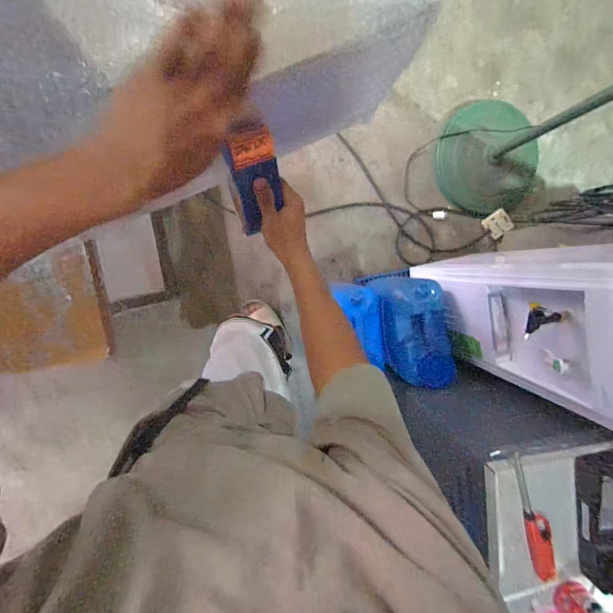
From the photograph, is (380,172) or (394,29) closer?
(394,29)

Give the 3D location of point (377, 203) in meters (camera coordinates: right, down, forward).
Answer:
(0.295, -0.432, 1.429)

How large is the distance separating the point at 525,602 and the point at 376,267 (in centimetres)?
113.7

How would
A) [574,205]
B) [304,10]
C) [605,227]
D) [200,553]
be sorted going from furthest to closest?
[574,205] > [605,227] > [304,10] > [200,553]

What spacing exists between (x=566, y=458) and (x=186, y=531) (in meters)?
0.72

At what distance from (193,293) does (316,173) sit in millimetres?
712

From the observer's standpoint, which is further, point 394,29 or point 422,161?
point 422,161

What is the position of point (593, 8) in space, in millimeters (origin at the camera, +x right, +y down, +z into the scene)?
(1234, -1281, 1472)

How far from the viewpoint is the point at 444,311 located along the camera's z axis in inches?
41.62

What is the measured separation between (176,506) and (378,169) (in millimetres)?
1416

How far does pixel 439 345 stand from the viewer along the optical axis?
3.482 feet

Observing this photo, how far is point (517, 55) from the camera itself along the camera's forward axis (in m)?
1.56

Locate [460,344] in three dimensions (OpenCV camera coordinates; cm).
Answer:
(46.4, 11.4, 103.3)

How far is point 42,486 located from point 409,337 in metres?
1.42

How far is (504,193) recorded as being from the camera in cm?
145.7

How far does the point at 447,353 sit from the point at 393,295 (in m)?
0.24

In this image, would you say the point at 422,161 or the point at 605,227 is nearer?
the point at 605,227

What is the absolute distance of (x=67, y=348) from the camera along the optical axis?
0.63 metres

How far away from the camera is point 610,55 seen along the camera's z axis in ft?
4.84

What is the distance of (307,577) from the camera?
0.689ft

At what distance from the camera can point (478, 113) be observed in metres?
1.37

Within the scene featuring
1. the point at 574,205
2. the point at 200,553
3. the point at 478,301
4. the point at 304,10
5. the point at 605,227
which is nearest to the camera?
the point at 200,553

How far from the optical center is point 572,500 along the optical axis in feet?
2.13
